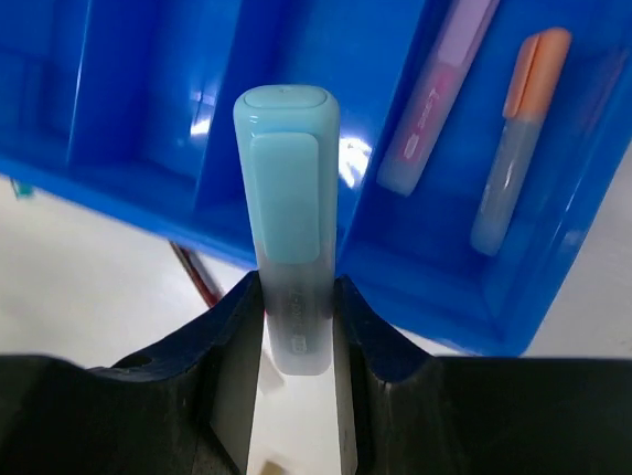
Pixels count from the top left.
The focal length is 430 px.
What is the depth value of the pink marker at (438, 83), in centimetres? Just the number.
22.5
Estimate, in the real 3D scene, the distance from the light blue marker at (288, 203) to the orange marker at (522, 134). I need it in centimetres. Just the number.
16.7
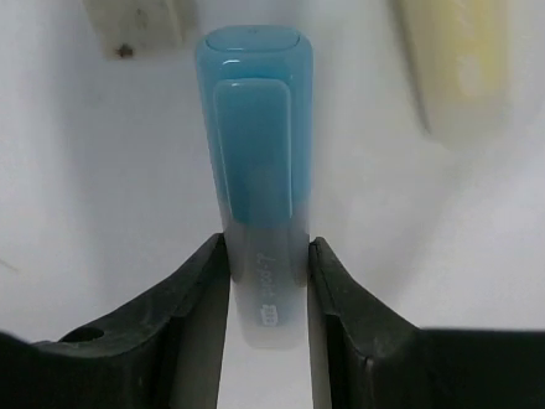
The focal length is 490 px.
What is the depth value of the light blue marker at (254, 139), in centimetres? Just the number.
10.1
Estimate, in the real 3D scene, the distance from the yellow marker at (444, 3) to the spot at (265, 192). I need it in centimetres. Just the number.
6.2
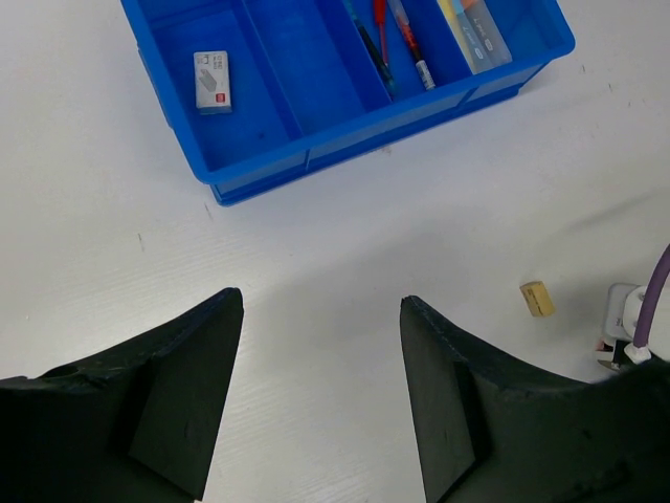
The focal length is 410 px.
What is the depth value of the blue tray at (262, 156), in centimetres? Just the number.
30.5
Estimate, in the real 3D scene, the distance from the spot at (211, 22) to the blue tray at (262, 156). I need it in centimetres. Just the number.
19.1
